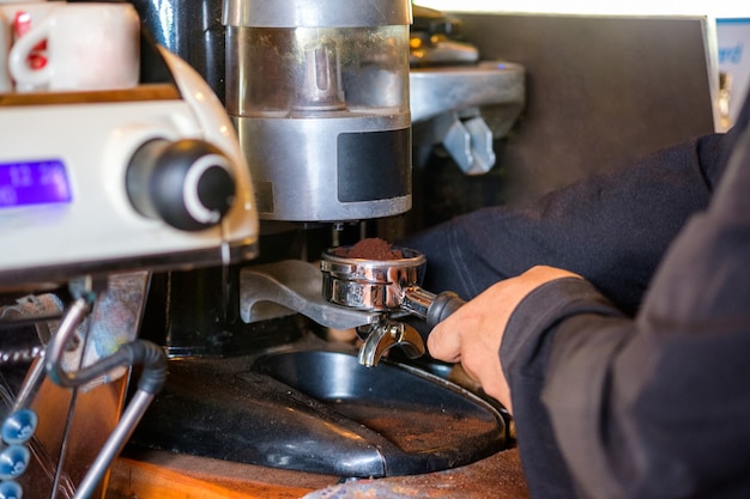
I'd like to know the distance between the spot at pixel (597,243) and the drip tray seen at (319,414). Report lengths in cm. Best guess: 23.8 cm.
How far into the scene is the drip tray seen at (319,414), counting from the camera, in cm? Somewhere near 118.3 cm.
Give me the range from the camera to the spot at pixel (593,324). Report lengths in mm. The depth is 977 mm.
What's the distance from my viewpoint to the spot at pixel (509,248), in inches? It's roughly 50.9 in from the lens.
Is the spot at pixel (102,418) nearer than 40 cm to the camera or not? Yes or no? No
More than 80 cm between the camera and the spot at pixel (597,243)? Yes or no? Yes
